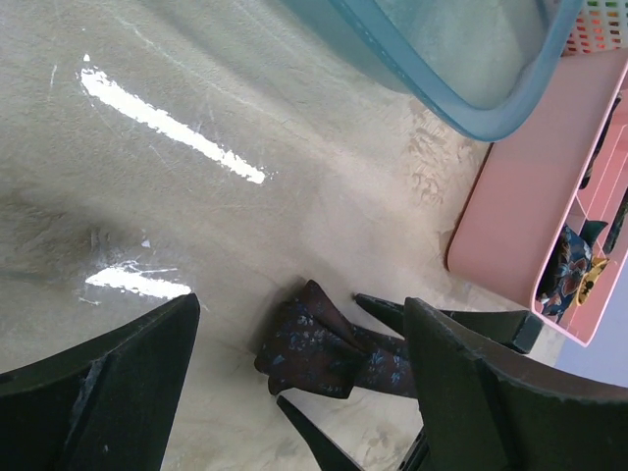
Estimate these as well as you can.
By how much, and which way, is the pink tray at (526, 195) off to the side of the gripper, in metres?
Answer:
I need to move sideways to line up with the pink tray at (526, 195), and the move is 0.177m right.
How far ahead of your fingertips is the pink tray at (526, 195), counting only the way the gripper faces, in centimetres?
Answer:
Moving straight along its axis, the tool tip reaches the level of the pink tray at (526, 195) after 15.1cm.
